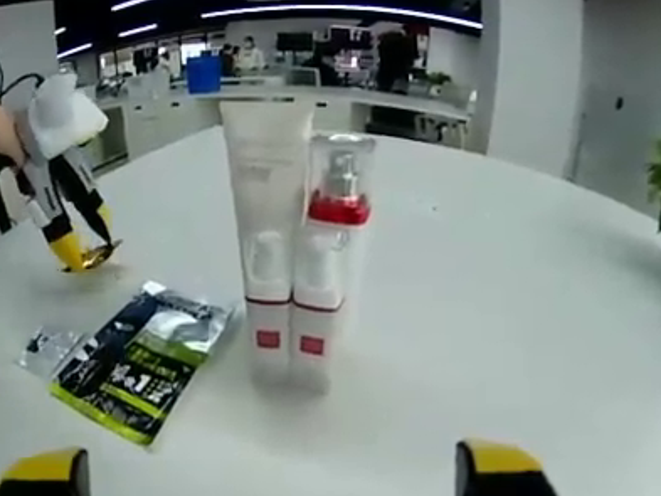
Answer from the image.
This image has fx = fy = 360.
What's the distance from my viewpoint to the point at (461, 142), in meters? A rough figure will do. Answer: 2.6 meters
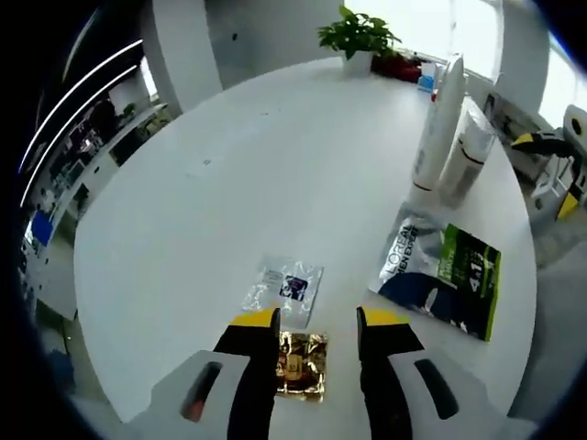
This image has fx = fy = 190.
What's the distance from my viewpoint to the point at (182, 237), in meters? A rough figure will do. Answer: 0.2 meters
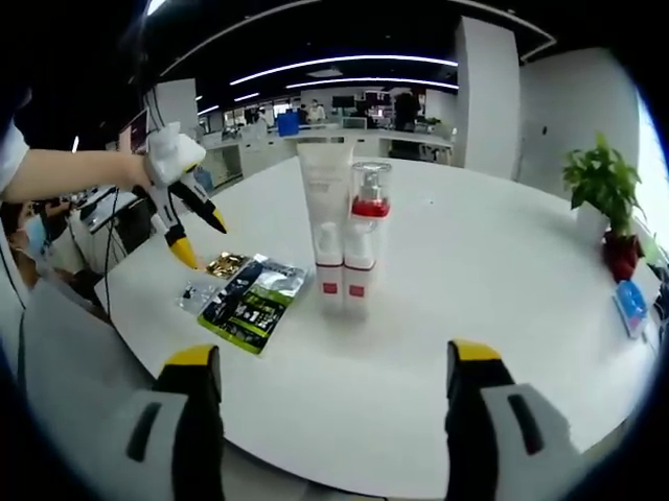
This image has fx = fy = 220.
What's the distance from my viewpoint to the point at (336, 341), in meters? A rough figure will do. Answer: 0.2 meters
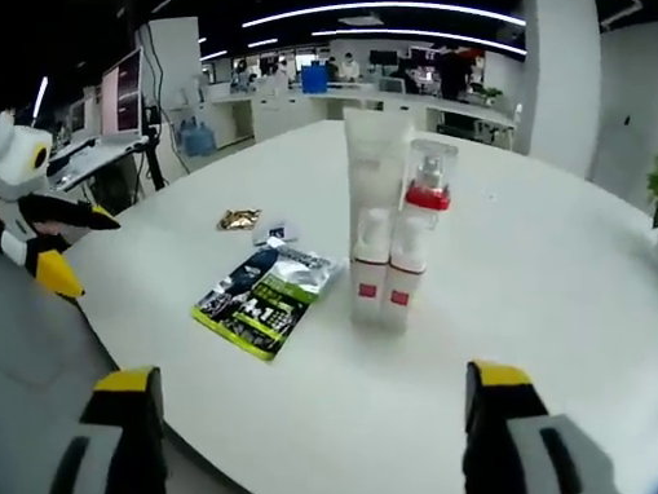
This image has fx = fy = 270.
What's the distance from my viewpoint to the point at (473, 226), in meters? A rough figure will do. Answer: 0.4 meters
